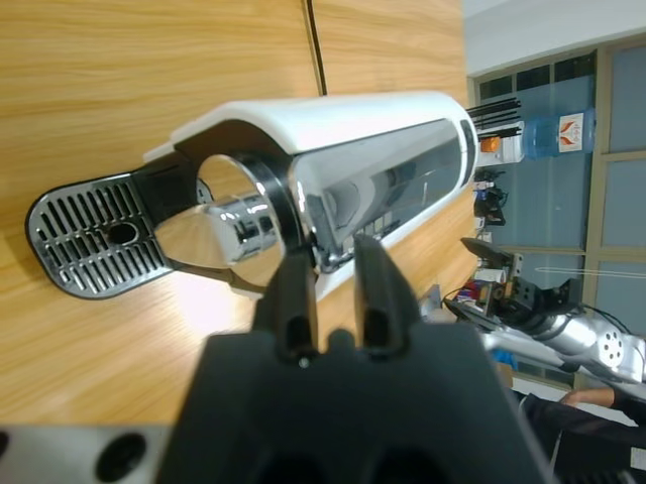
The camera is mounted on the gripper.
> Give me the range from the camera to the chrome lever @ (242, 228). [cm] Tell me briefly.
Approximately 13.4 centimeters.
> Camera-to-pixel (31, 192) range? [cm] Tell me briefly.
Looks like 20.5 centimeters.
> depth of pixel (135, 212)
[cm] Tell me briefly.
Roughly 23.3 centimeters.
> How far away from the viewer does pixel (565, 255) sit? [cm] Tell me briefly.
243.7 centimeters from the camera.
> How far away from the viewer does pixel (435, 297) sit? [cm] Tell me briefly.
About 71.8 centimeters.
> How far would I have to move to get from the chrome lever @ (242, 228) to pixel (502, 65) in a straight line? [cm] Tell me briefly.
roughly 239.5 centimeters
